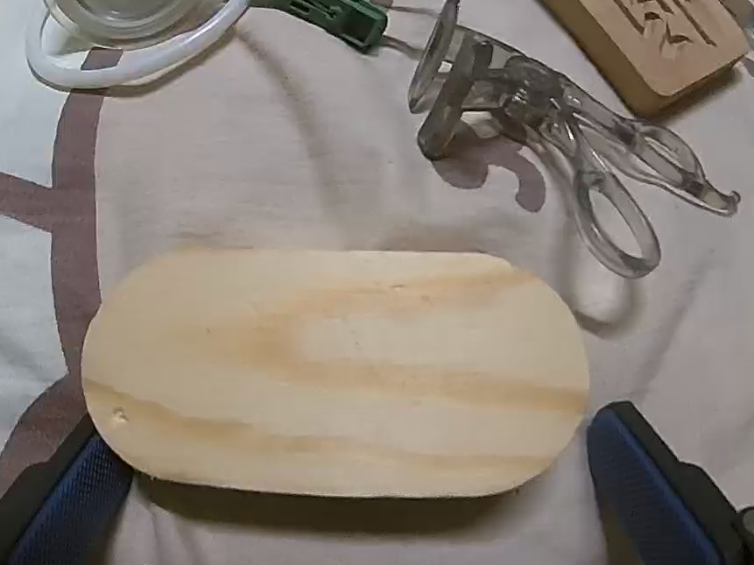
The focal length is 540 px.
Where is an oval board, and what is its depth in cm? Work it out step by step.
Pixel: (335, 370)
Edges: (333, 496), (338, 250)
Span in pixels = √((338 - 333)² + (496 - 250)²) = 246 px
True span ≈ 4.1 cm
Distance from the camera = focal length × true span / span in pixels = 540 × 4.1 / 246 = 9.0 cm
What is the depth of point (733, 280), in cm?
12.1
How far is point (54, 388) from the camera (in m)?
0.096
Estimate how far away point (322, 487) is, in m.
0.079
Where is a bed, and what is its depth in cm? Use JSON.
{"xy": [278, 111], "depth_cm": 13.1}
